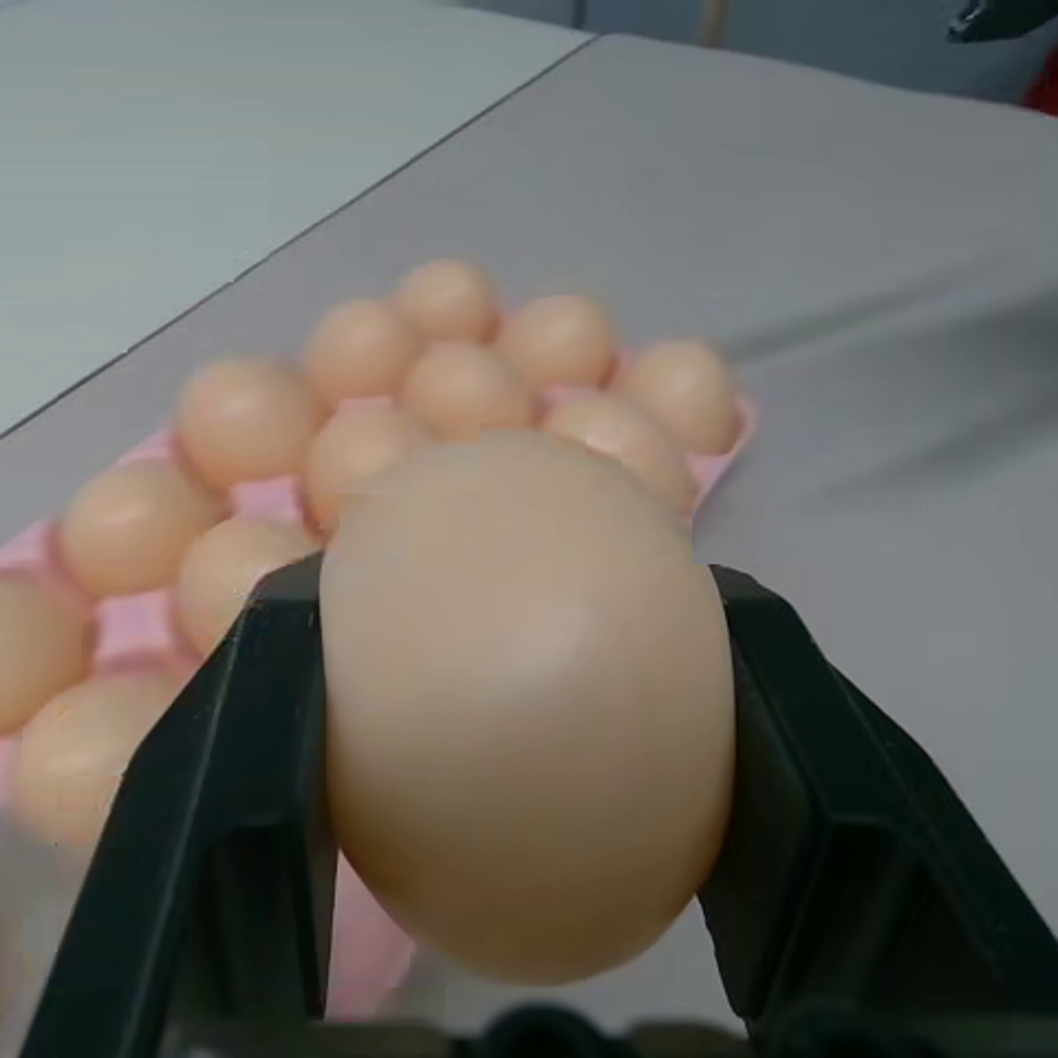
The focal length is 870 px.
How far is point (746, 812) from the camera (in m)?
0.068
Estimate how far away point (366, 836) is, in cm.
7.1
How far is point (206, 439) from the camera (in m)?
0.228
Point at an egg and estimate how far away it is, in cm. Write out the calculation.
Position in the image: (525, 633)
Endpoints: (326, 715), (732, 700)
Size in the image = √((732 - 326)² + (715 - 700)²) = 406 px
True size ≈ 3.3 cm
Depth = focal length · true size / size in the image = 870 · 3.3 / 406 = 7.1 cm
